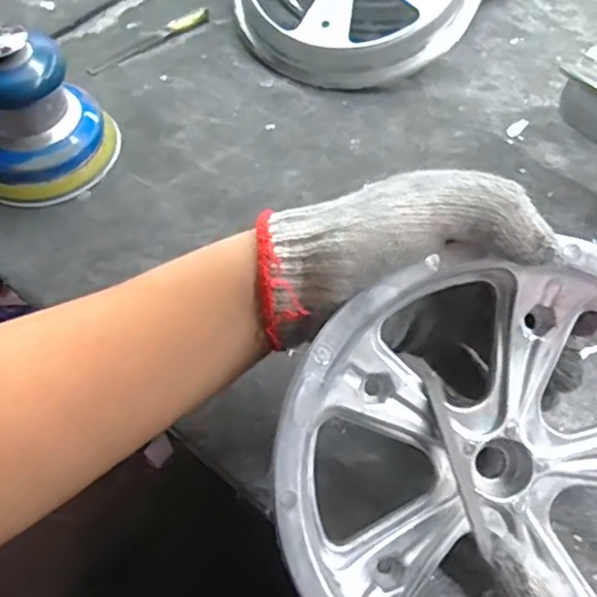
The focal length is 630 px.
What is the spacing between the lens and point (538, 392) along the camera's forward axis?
1.016 feet

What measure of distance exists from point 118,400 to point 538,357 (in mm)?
202

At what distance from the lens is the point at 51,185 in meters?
0.461

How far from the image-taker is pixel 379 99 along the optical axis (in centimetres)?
53.3

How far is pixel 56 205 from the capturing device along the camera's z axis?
1.521 ft

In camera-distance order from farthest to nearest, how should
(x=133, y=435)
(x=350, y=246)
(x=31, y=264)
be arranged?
(x=31, y=264) → (x=133, y=435) → (x=350, y=246)

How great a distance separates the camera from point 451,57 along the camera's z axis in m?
0.557

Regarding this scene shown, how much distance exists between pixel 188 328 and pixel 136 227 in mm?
197

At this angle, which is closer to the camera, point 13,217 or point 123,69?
point 13,217

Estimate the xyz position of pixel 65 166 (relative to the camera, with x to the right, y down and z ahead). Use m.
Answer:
(-0.171, -0.097, 0.462)

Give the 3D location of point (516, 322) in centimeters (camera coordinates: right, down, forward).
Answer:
(10.5, 1.2, 30.6)

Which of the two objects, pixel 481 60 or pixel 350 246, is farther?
pixel 481 60

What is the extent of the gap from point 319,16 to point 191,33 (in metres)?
0.126

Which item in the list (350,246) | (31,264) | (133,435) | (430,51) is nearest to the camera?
(350,246)

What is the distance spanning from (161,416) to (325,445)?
0.104 m

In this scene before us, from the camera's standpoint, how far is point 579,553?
13.29 inches

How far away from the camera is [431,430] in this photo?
307mm

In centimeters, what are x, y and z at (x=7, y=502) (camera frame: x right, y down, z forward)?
(-13.9, 9.7, 29.6)

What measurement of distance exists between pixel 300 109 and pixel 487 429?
12.92 inches

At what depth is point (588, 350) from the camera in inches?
15.92

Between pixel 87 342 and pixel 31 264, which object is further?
pixel 31 264

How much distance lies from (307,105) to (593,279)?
0.311m

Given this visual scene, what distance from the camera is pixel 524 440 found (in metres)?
0.309
